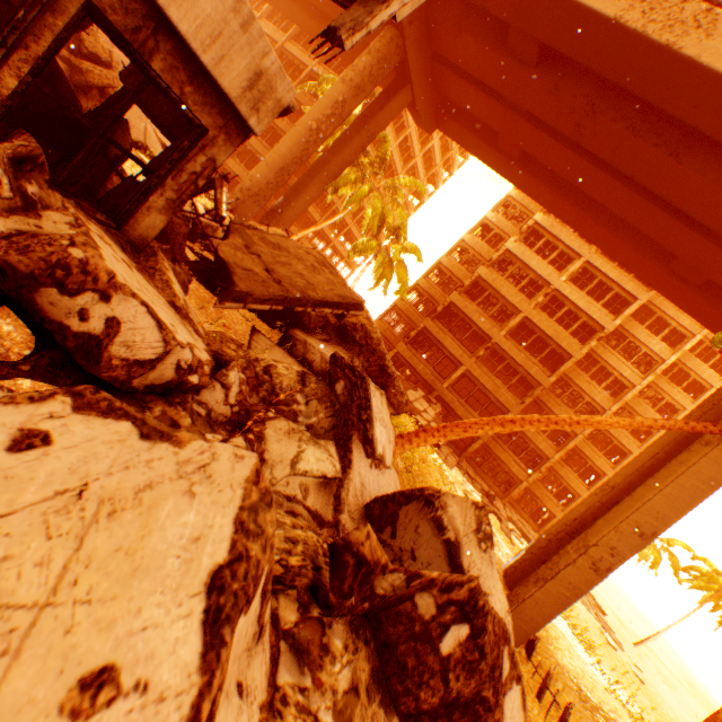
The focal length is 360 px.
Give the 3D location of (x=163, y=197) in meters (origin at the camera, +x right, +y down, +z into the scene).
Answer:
(-2.34, -1.93, 4.27)

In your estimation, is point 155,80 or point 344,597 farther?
point 155,80

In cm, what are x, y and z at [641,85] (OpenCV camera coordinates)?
(1020, -1003, 1313)

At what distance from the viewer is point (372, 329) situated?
952cm

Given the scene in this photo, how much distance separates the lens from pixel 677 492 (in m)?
12.7

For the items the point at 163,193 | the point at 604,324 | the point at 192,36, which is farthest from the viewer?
the point at 604,324

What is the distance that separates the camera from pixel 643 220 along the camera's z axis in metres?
17.7

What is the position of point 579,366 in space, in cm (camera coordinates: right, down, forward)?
(2245, 52, 3712)

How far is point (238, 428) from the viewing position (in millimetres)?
4035

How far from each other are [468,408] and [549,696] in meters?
17.4

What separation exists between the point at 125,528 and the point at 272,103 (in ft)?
15.1

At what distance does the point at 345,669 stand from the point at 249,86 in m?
5.06

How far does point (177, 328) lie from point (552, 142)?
22.1 meters

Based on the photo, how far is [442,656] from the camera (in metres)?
2.03

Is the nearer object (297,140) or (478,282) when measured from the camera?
(297,140)

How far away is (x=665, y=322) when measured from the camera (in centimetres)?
2977

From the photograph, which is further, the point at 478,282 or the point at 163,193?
the point at 478,282

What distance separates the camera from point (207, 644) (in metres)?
1.15

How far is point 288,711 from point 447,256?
122ft

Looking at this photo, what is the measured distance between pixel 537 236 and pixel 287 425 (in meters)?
33.0

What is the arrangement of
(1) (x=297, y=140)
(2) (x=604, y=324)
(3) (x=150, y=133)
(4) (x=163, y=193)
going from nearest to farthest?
(4) (x=163, y=193) → (3) (x=150, y=133) → (1) (x=297, y=140) → (2) (x=604, y=324)

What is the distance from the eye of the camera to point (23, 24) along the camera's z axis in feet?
8.86

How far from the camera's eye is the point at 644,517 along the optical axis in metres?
12.9
